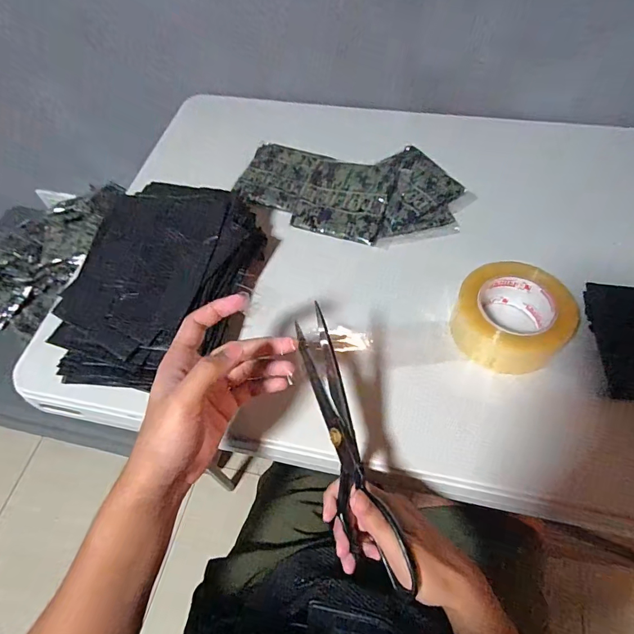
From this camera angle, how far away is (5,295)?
3.161ft

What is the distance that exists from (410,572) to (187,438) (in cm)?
19.3

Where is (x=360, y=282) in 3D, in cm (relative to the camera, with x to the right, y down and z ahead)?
(5.7, -4.2, 53.9)

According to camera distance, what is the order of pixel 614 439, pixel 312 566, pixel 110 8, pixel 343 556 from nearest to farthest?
pixel 343 556 < pixel 312 566 < pixel 614 439 < pixel 110 8

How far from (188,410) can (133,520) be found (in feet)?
0.320

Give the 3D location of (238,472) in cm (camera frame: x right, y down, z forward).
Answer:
(-21.3, 43.2, 110.4)

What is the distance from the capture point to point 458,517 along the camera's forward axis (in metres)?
0.543

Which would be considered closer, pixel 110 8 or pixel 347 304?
pixel 347 304

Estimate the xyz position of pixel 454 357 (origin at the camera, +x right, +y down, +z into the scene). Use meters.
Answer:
(0.156, 0.048, 0.461)

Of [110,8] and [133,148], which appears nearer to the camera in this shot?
[110,8]

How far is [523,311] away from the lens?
1.604ft

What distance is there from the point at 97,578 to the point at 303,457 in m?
0.205

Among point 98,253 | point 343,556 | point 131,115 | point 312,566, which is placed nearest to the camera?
point 343,556

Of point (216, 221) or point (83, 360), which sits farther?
point (216, 221)

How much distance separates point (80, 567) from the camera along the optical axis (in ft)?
0.975

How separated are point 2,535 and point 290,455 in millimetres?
1156

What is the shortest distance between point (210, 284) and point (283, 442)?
0.633ft

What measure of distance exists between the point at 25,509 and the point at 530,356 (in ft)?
4.482

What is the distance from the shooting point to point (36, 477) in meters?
1.163

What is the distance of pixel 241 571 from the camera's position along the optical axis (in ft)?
1.424

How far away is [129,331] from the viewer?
1.441 ft

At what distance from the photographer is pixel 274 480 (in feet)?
1.880

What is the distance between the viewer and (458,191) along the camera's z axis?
0.598 m
